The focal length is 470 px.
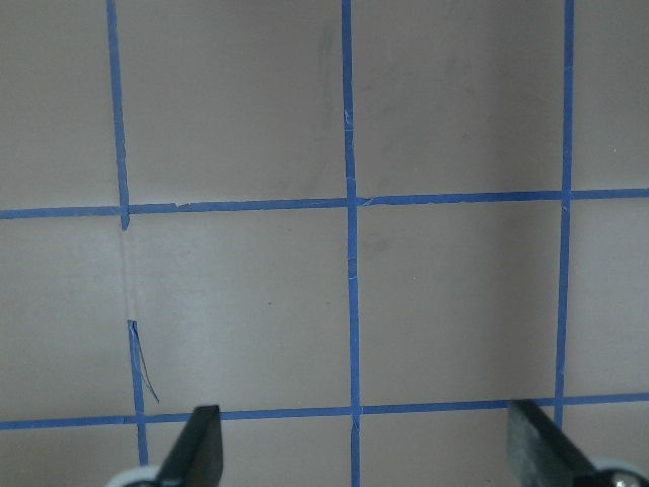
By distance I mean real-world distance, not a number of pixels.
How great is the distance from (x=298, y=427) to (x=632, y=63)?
550 millimetres

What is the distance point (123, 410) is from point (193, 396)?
82 millimetres

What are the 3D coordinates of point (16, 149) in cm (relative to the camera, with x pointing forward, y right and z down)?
(50.1, -33.1, -10.0)

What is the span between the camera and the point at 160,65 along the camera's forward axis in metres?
0.494

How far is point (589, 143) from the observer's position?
1.698 feet

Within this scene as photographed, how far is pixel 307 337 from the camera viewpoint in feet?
1.759

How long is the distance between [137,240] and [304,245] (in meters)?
0.183

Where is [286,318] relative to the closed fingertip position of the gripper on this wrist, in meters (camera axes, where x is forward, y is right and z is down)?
(0.373, -0.057, 0.027)

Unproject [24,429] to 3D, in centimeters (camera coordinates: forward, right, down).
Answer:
(54.1, -34.8, 21.5)

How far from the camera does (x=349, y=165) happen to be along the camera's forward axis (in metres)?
0.513

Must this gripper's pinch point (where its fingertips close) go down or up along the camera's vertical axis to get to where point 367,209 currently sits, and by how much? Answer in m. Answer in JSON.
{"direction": "up", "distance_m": 0.095}

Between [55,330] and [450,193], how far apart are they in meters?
0.466

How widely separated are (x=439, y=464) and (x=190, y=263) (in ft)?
1.230

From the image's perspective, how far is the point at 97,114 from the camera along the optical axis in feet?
1.637

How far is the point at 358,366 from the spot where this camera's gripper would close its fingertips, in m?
0.392

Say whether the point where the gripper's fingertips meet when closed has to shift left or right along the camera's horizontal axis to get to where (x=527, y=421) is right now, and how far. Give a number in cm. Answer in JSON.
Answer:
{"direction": "right", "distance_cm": 4.4}

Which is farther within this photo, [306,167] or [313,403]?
[313,403]

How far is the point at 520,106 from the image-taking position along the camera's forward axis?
51.0cm

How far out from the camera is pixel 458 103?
20.00 inches

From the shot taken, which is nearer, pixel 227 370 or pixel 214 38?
pixel 214 38

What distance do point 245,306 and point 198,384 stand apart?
0.348 feet

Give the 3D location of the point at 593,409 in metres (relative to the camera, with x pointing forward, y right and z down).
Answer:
(0.557, 0.317, 0.197)

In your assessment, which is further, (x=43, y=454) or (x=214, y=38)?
(x=43, y=454)

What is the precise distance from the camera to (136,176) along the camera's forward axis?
0.508 meters

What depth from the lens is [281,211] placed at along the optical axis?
0.517 m
